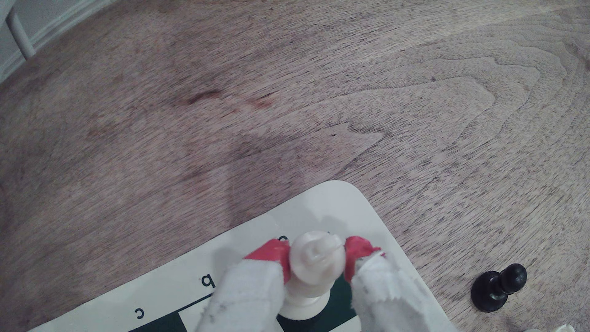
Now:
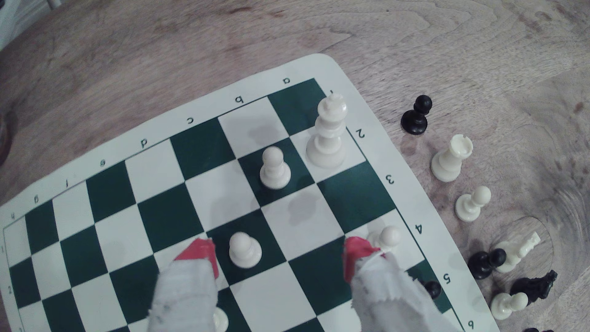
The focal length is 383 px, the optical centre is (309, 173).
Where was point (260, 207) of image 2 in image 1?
out of view
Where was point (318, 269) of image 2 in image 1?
out of view
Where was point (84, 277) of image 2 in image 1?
out of view
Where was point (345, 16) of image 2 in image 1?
[371, 96]
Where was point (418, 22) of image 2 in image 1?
[479, 95]
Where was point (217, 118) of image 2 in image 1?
[178, 312]
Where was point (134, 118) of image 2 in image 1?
[71, 292]
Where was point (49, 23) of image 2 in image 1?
out of view
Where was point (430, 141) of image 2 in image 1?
[510, 315]
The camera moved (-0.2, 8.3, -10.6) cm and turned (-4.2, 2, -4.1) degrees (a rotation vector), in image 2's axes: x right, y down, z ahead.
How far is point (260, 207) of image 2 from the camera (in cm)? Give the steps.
Match in image 1: out of view, so can't triangulate
Depth ≈ 22.7 cm
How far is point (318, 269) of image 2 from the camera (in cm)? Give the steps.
Match in image 1: out of view, so can't triangulate
Depth ≈ 21.2 cm
